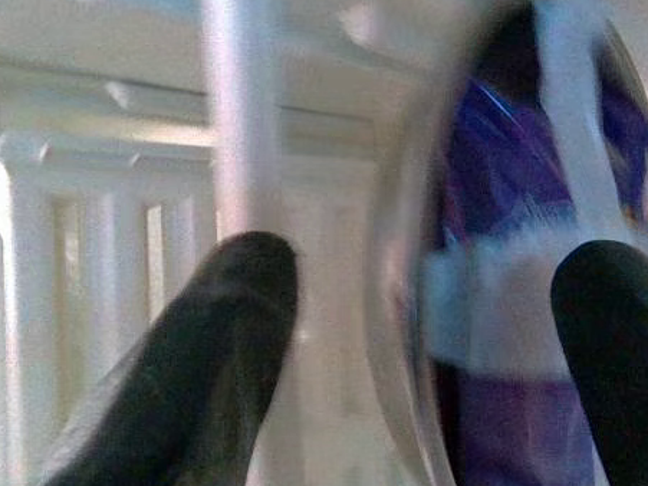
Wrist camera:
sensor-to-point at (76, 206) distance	23.8 cm
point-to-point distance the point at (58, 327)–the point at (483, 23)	18.8 cm
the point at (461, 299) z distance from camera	12.0 cm
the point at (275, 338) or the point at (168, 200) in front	the point at (275, 338)
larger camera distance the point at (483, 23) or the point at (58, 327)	the point at (58, 327)
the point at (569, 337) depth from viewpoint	9.2 cm
